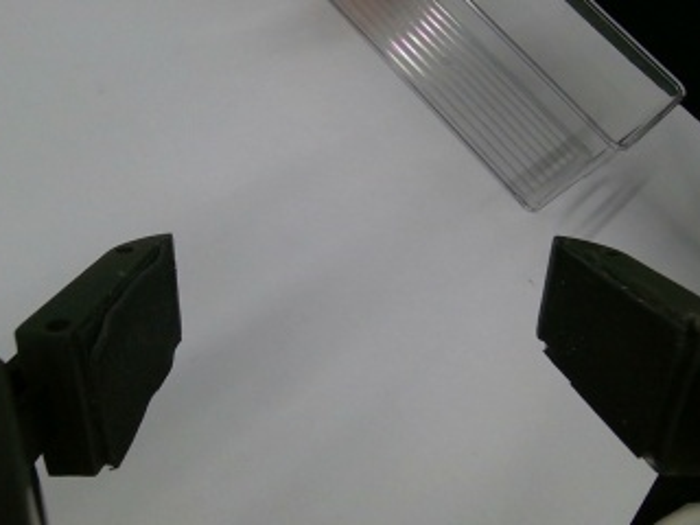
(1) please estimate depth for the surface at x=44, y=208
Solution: 22cm.
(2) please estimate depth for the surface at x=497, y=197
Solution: 32cm.
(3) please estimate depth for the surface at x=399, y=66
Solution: 34cm.
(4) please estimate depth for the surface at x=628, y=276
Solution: 8cm.
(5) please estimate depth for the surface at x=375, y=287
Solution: 26cm.
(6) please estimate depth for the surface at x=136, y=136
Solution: 25cm.
